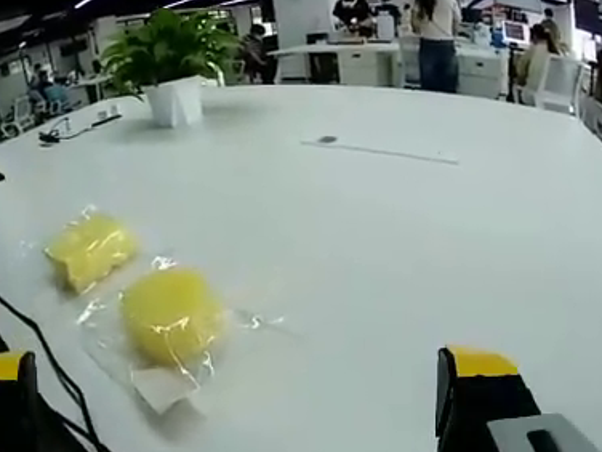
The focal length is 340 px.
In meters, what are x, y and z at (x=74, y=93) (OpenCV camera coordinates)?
(-3.886, -2.329, 4.590)

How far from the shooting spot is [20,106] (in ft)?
13.245

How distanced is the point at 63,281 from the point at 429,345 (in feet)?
1.247

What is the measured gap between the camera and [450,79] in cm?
238.3

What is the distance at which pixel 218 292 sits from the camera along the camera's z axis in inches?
12.02

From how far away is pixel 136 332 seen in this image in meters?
0.226

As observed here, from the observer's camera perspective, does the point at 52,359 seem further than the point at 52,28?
No

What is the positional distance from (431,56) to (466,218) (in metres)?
2.507

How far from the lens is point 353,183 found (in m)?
0.476

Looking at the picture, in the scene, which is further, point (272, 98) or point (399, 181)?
point (272, 98)

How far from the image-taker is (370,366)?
0.760ft

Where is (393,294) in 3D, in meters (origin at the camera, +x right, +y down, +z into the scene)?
(0.084, 0.061, 0.293)

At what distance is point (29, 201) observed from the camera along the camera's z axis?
0.513m

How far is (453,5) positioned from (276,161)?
254.1 centimetres

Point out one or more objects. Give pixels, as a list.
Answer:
- black cable (44, 350)

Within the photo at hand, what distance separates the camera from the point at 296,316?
27.8 cm

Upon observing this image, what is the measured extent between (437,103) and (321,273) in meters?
0.763
